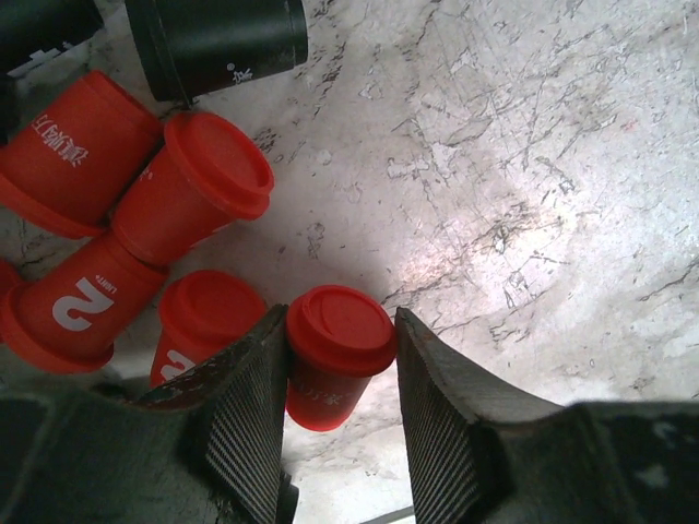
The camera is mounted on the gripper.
Measured from the camera, the red coffee capsule located at (333, 355) is 12.3 cm away.
A straight line from the red coffee capsule located at (333, 355) to the point at (63, 169) would be 8.8 cm long.
Between the point at (563, 323) and the point at (400, 31), the distance is 12.7 cm.
From where the picture was taken, the point at (63, 169) is about 11.2 cm away.
From where the picture was taken, the point at (563, 323) is about 17.3 cm away.
The estimated depth of the point at (298, 175) from the camera is 14.6 cm.
The estimated depth of the point at (455, 334) from the camera is 17.1 cm.
Seen from the camera, the point at (389, 252) lies further off than the point at (405, 63) by about 2.1 cm.
